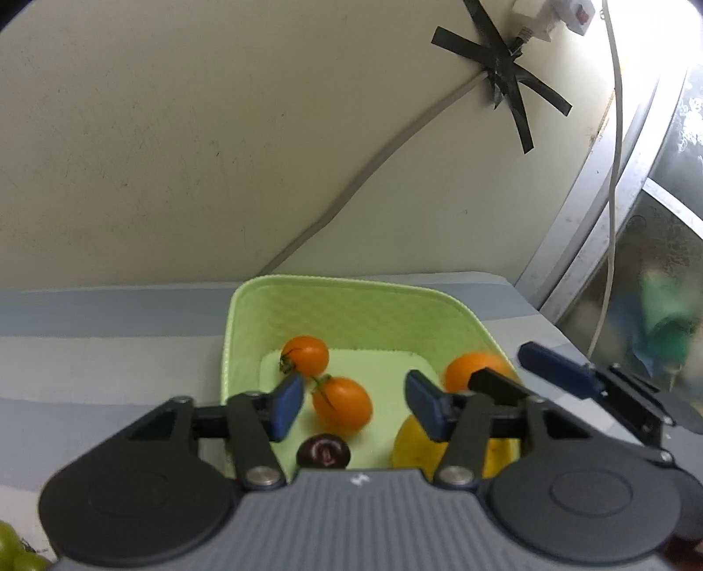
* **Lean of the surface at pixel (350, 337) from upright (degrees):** 11 degrees
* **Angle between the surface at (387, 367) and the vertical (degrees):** 88 degrees
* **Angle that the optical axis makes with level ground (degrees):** 31 degrees
